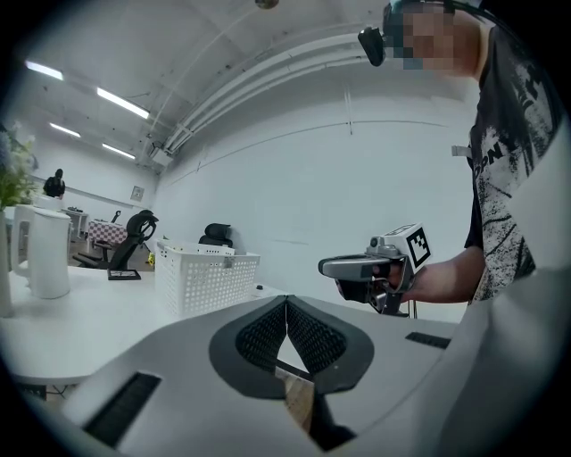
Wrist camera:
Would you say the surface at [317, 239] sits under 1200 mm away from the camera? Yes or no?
yes

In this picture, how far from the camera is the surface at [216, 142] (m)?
~2.018 m

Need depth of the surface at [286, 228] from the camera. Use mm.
~1098 mm

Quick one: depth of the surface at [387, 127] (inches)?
~31.7 in

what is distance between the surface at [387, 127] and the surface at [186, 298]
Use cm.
~161.5 cm

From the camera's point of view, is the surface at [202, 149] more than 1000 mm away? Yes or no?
yes

